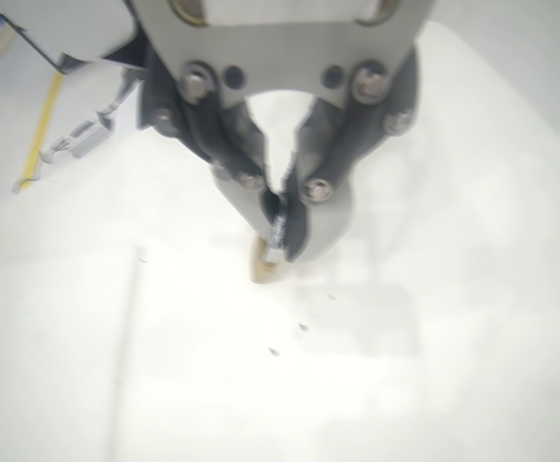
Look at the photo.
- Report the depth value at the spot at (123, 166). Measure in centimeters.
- 24.1 cm
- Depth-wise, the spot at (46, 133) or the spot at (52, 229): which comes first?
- the spot at (52, 229)
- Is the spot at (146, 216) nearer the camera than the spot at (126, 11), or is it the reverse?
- the spot at (146, 216)
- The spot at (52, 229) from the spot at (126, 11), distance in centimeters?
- 41.2 cm
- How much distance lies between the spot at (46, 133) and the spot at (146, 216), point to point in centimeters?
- 210.8 cm
